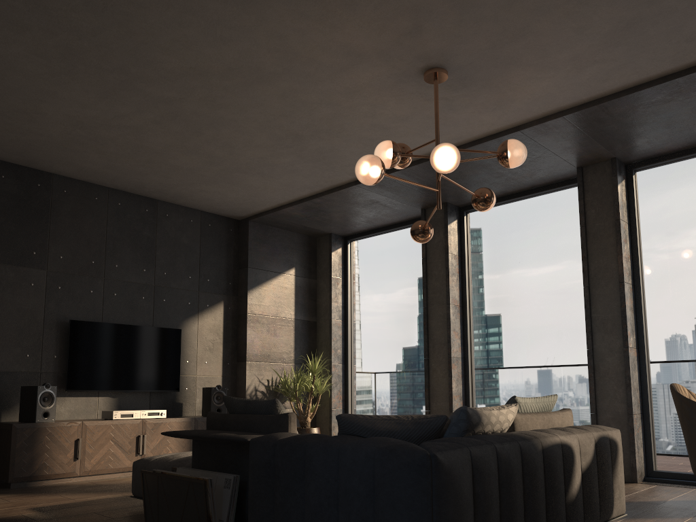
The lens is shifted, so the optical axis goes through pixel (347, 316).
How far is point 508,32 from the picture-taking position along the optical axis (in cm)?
380

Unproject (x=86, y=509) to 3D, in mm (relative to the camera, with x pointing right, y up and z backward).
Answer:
(-1826, -1351, -4194)

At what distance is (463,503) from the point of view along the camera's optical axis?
2.28 metres

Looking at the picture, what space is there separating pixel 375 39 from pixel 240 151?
84.1 inches

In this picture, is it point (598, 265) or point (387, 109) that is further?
point (598, 265)

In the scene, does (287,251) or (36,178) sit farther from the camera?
(287,251)

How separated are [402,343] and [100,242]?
3.73m

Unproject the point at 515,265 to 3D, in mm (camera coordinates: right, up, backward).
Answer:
(1853, 560, -6638)

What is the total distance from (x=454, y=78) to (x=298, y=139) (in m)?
1.60

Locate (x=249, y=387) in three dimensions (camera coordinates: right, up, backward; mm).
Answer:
(-1227, -890, -7449)

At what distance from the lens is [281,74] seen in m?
4.29

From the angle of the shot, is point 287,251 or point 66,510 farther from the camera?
point 287,251

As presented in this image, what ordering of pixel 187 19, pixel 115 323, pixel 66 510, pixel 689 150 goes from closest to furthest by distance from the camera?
pixel 187 19 < pixel 66 510 < pixel 689 150 < pixel 115 323

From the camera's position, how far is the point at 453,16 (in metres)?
3.64

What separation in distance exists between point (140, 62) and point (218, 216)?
138 inches

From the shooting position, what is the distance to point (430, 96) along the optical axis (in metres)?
4.62

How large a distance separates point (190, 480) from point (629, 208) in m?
4.82

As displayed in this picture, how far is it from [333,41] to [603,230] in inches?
129

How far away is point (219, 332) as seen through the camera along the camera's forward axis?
7.44 metres

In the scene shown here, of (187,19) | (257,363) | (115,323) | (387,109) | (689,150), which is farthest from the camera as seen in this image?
(257,363)

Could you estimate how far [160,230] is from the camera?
6.98 m

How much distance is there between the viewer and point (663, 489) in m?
4.94

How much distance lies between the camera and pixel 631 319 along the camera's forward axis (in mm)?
5573
